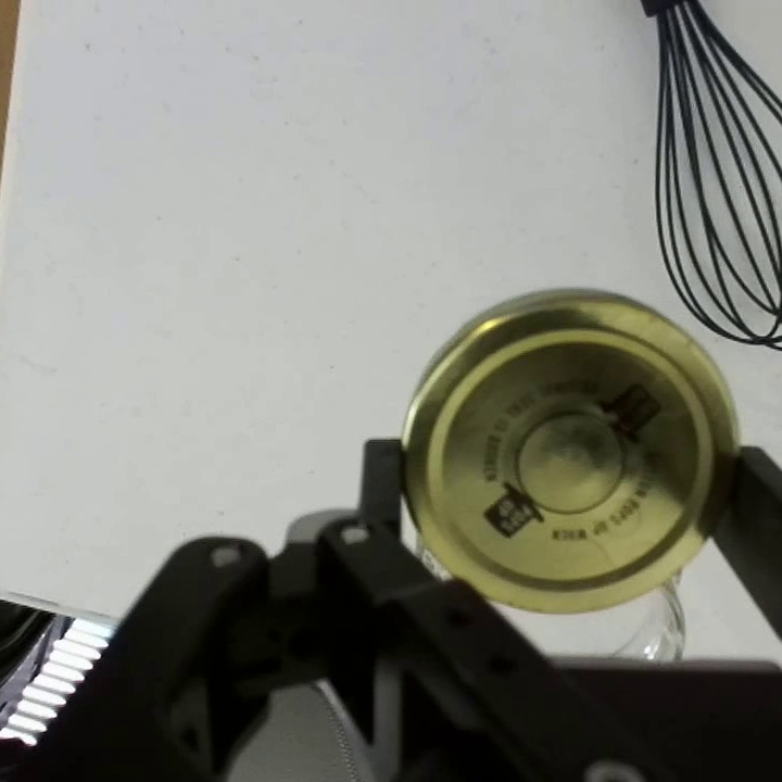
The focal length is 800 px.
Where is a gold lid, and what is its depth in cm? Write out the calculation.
Position in the image: (570, 425)
Edges: (404, 451), (735, 451)
Span in the image = 735 - 404 = 331 px
Real span ≈ 6.5 cm
Depth = focal length · real span / span in the image = 800 · 6.5 / 331 = 15.7 cm
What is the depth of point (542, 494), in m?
0.158
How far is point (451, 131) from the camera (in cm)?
32.8
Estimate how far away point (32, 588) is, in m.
0.408
